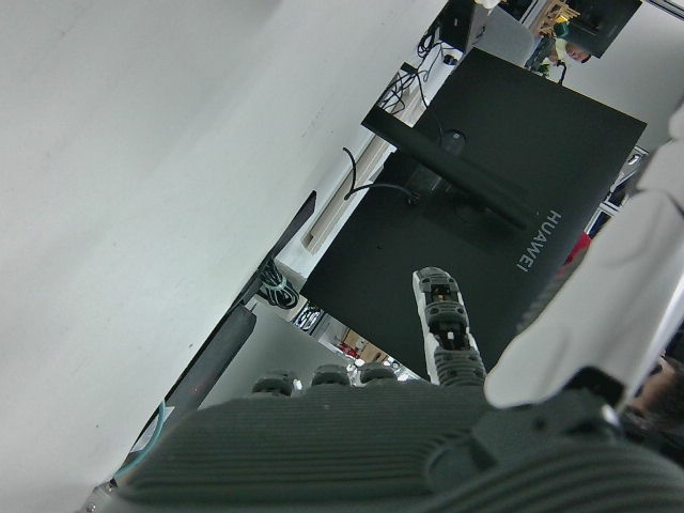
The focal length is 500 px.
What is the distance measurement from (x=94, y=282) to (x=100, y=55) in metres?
0.157

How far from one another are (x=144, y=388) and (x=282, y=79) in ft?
1.112

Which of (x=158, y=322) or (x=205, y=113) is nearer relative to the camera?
(x=205, y=113)

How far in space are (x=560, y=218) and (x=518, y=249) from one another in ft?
0.268

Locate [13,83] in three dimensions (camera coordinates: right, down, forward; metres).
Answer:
(-0.134, -0.072, 0.200)

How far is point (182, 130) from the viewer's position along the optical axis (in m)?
0.317

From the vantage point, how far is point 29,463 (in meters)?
0.392

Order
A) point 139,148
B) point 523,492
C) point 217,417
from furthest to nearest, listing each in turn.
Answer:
point 139,148 → point 217,417 → point 523,492

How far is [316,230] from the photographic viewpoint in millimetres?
1039

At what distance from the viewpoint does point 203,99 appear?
0.318 metres

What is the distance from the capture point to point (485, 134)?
32.00 inches

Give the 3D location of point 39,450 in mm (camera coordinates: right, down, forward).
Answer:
(-243, 152, 393)

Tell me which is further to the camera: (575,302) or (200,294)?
(200,294)

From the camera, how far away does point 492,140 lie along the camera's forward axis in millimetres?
807

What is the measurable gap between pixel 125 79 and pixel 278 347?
2.458ft

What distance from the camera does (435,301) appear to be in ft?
0.696

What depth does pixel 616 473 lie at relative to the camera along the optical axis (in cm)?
7.3

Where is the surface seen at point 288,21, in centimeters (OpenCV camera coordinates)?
(-4.0, -17.1, 35.4)

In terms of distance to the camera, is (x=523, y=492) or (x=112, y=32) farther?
(x=112, y=32)

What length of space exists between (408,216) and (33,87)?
627mm

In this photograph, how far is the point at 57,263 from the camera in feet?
0.933

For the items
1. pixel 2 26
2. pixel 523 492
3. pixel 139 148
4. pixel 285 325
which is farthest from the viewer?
pixel 285 325

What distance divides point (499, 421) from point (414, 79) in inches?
42.40
